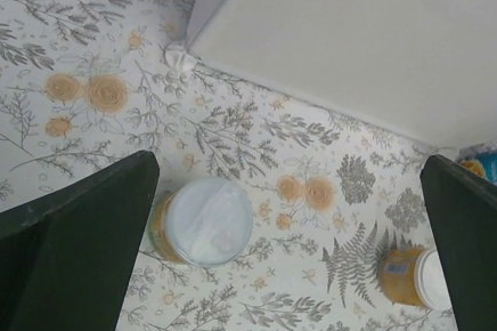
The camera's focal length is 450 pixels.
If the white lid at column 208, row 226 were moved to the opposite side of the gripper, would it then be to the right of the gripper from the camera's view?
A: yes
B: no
A: yes
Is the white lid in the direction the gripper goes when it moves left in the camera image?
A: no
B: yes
B: yes
